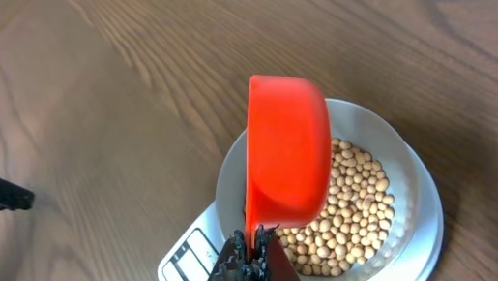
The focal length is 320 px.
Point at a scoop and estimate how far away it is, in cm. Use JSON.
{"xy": [289, 137], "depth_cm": 10.7}
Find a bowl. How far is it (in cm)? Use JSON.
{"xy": [358, 126], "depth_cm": 20.1}
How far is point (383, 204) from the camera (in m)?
0.199
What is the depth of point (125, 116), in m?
0.403
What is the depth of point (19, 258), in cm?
38.4
